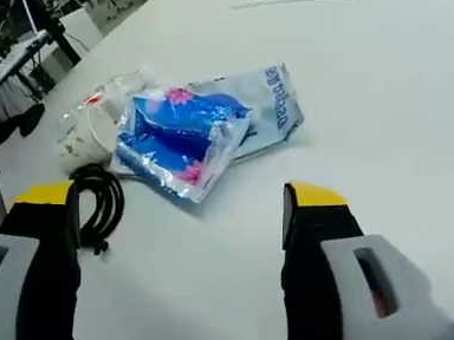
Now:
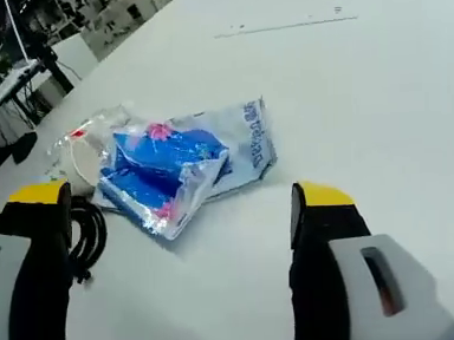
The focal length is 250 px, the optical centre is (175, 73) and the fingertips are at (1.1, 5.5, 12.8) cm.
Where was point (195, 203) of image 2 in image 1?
[222, 163]
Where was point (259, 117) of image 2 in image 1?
[282, 81]
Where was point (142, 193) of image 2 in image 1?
[163, 157]
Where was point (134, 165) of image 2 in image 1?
[155, 128]
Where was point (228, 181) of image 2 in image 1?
[253, 142]
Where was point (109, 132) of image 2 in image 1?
[127, 97]
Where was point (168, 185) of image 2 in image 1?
[194, 147]
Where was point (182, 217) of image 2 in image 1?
[209, 178]
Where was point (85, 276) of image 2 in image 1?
[103, 247]
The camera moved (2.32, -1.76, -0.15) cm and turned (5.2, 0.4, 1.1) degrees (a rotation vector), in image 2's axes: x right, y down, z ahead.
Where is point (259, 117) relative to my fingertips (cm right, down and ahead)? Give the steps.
Match in image 1: (282, 81)
Lens distortion: too large to triangulate
Depth by eye ≈ 24.9 cm
Right of the camera ≈ 8.8 cm
Down from the camera ≈ 4.6 cm
From the fingertips = (right, down, depth) − fingertips = (8.8, 4.6, 24.9) − (1.1, 5.5, 12.8) = (7.7, -0.9, 12.1) cm
Between the fingers? no
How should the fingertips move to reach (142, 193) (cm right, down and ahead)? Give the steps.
Match in image 1: (163, 157)
Lens distortion: too large to triangulate
Depth by eye ≈ 23.6 cm
Right of the camera ≈ -3.4 cm
Down from the camera ≈ 12.4 cm
From the fingertips = (right, down, depth) − fingertips = (-3.4, 12.4, 23.6) − (1.1, 5.5, 12.8) = (-4.5, 6.9, 10.8) cm
Between the fingers? no
